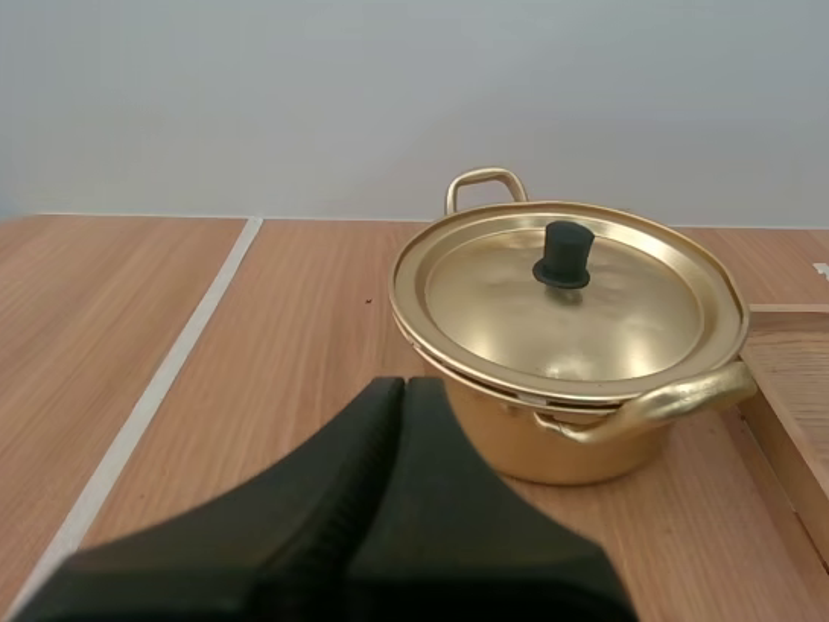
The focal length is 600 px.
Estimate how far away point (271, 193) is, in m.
0.480
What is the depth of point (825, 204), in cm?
49.5
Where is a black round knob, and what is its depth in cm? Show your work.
Pixel: (560, 268)
Endpoints: (559, 286), (569, 223)
Size in the image = √((569 − 559)² + (286 − 223)²) = 64 px
True size ≈ 3.0 cm
Distance = focal length × true size ÷ size in the image = 600 × 3.0 ÷ 64 = 28.1 cm
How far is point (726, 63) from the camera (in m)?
0.433
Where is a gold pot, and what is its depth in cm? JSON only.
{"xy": [580, 326], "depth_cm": 25.7}
